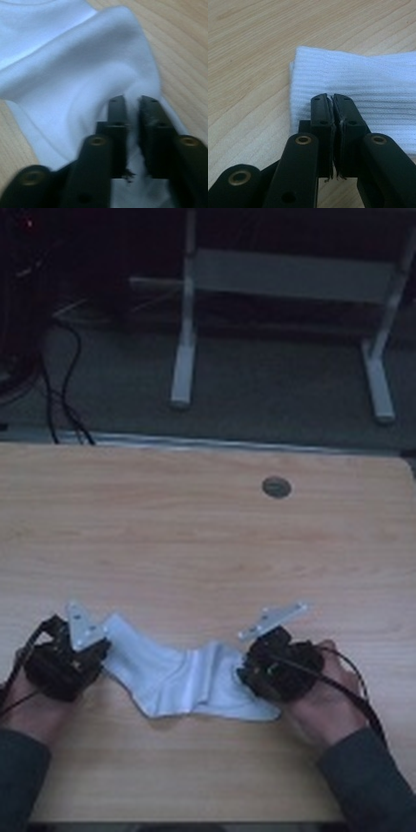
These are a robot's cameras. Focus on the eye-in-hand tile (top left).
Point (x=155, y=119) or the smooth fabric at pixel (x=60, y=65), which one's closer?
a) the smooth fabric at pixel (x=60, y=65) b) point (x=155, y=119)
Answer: b
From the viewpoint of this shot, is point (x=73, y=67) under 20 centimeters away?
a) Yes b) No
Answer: a
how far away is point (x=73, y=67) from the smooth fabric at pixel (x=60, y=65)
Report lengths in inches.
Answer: 0.3 inches
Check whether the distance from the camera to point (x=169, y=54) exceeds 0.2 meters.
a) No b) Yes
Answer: a
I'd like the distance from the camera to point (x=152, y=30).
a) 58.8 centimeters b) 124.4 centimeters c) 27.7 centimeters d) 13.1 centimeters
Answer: d
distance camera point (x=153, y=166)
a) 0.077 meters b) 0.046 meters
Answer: a
